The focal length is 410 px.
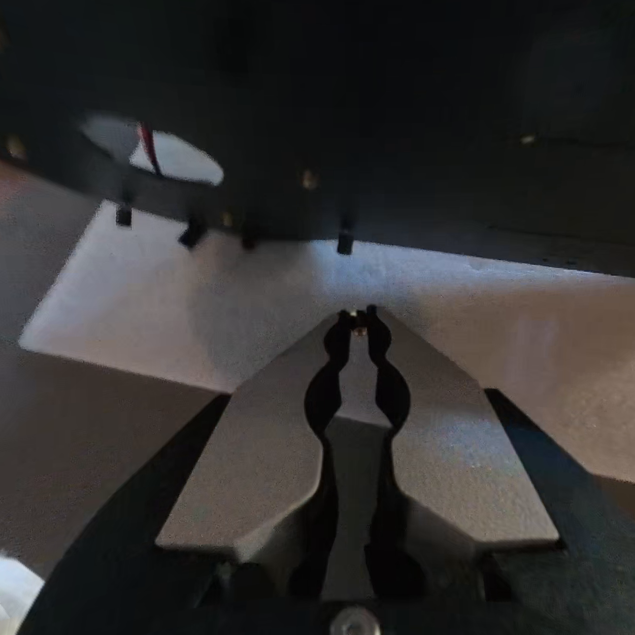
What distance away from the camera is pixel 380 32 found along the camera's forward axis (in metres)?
0.07

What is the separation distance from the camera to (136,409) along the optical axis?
0.596 ft

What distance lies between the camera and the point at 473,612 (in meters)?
0.05

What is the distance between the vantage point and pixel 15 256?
24.4cm

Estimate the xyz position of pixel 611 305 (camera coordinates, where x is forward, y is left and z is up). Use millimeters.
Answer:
(151, -118, 4)

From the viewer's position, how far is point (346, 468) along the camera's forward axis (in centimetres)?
14.9

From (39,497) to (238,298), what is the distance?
113 millimetres

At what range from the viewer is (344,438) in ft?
0.51

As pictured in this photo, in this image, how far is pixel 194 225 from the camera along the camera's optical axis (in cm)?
20.6

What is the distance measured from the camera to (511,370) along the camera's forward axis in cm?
15.0

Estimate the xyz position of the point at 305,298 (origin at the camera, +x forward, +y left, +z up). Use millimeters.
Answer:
(186, 4, 7)

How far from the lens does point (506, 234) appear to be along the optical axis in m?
0.14

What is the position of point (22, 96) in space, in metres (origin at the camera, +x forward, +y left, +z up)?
(0.109, 0.068, 0.051)
